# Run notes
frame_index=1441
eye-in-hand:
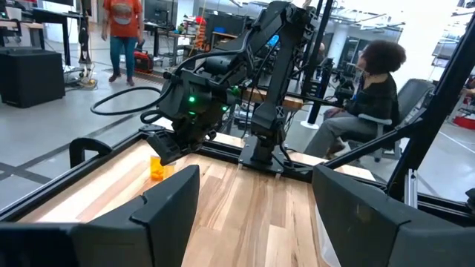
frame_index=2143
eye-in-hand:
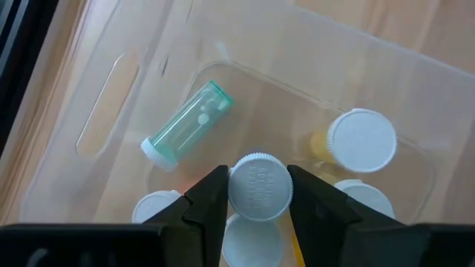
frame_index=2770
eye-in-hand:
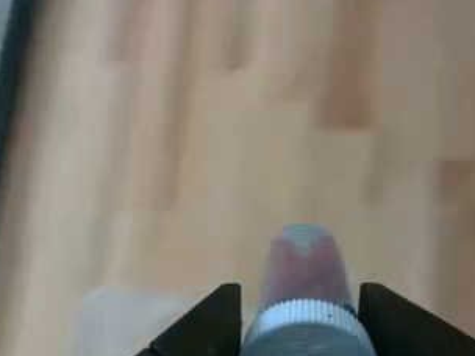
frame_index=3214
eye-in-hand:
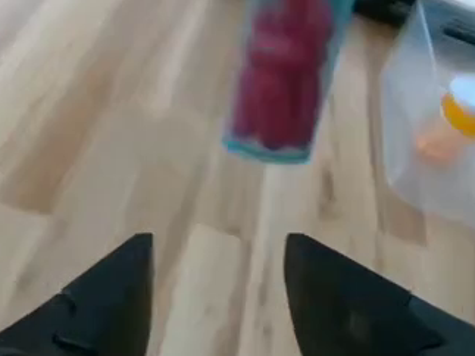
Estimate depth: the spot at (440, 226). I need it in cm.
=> 40 centimetres.
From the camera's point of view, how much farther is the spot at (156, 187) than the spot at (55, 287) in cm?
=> 7 centimetres.
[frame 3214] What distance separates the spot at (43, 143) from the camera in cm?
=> 32 centimetres.
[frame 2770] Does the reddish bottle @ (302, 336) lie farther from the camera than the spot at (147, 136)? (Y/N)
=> N.
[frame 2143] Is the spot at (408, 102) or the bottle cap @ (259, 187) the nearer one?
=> The bottle cap @ (259, 187).
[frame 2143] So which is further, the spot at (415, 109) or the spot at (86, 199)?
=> The spot at (86, 199).
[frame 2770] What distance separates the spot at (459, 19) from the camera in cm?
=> 36 centimetres.
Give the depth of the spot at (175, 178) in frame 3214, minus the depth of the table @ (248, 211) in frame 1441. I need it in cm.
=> -18 centimetres.
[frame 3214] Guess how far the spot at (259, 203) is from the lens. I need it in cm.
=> 35 centimetres.
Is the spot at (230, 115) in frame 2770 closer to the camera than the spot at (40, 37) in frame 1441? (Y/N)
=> Y.
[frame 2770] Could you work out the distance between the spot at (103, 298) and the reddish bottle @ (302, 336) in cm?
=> 30 centimetres.
